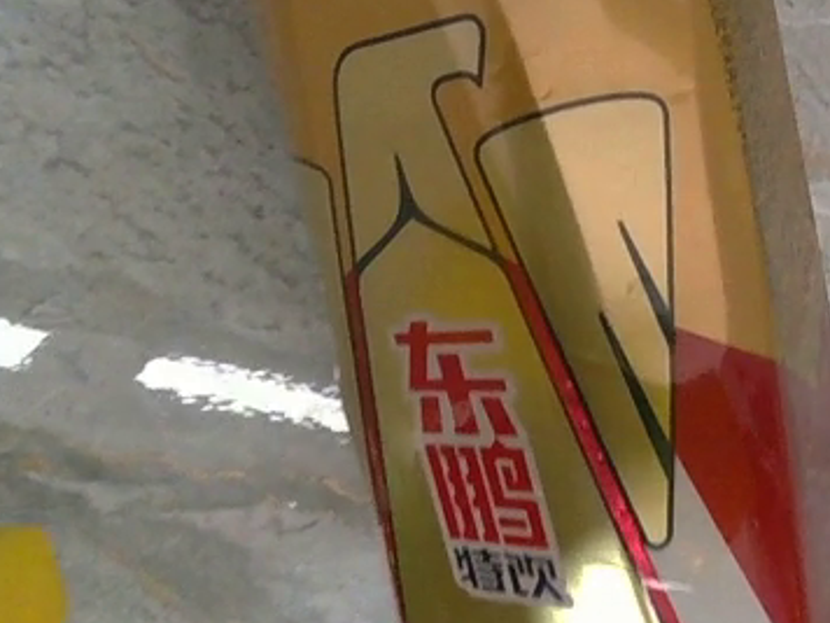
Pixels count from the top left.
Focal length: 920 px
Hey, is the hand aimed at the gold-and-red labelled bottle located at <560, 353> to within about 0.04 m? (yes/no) yes
